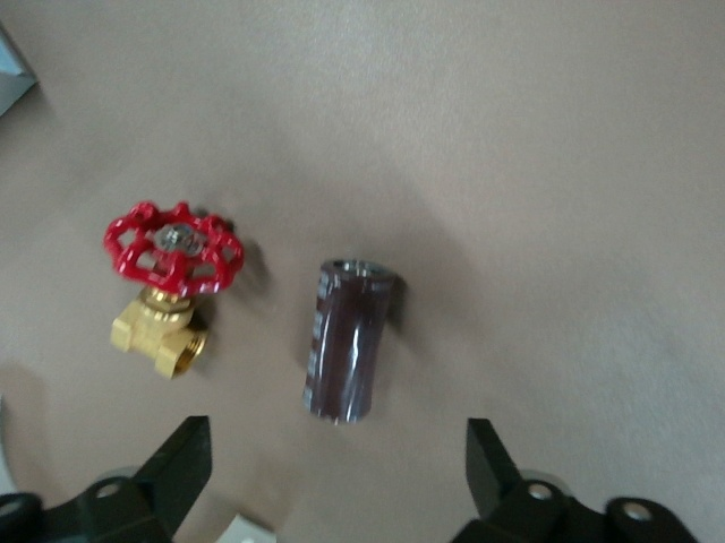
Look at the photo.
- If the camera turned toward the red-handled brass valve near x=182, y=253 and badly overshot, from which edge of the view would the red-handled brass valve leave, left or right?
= right
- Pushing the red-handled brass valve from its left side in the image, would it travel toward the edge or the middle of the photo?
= the middle
